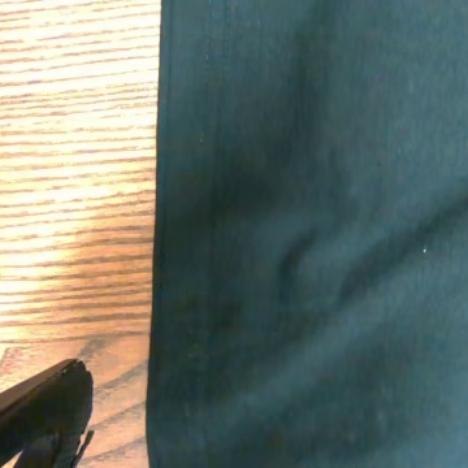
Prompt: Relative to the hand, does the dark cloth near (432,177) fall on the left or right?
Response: Right.

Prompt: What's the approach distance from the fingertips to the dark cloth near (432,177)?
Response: Around 7.4 cm.

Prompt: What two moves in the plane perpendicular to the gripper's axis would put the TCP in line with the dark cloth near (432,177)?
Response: Right: 5.0 cm, then up: 2.4 cm.

